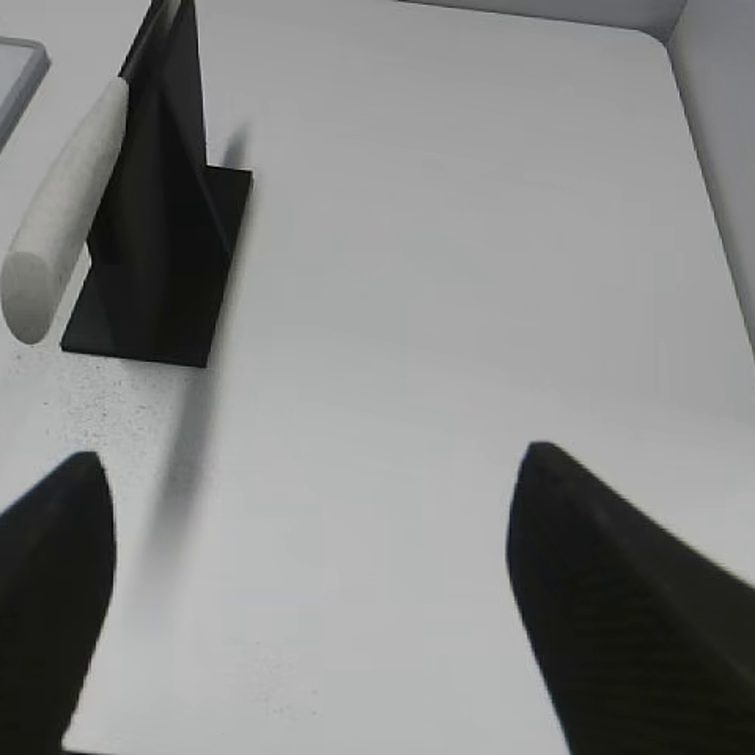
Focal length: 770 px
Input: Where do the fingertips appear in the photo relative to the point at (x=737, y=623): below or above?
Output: above
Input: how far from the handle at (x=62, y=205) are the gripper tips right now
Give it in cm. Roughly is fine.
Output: 19 cm
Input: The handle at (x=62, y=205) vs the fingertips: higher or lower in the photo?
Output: higher
